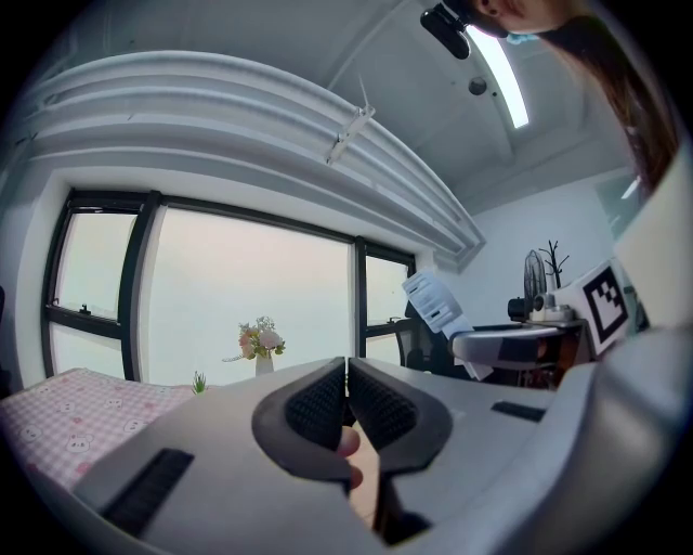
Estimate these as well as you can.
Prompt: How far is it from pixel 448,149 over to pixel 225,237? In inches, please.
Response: 119.6 inches

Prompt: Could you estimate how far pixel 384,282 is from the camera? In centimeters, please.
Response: 174.5 centimeters

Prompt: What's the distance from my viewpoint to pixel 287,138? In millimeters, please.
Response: 712 millimeters

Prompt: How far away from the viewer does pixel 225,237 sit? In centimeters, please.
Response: 97.8 centimeters

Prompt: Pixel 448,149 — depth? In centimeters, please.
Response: 185.3 centimeters

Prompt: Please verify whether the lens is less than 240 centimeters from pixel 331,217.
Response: Yes

